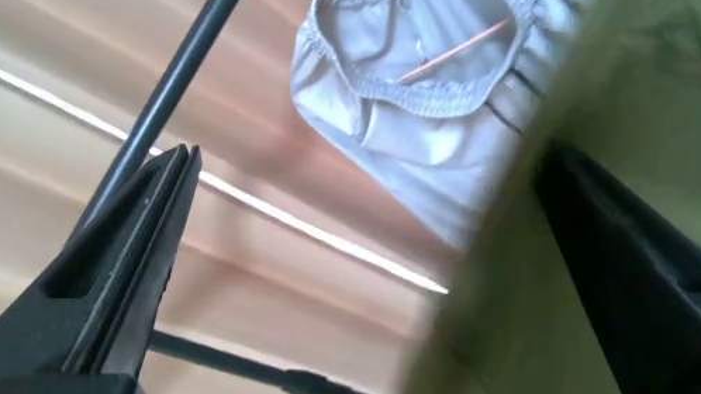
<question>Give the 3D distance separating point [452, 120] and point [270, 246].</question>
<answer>about 416 millimeters</answer>
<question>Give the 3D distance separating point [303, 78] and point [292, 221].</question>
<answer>about 297 millimeters</answer>
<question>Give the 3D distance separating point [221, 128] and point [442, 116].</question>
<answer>about 366 millimeters</answer>
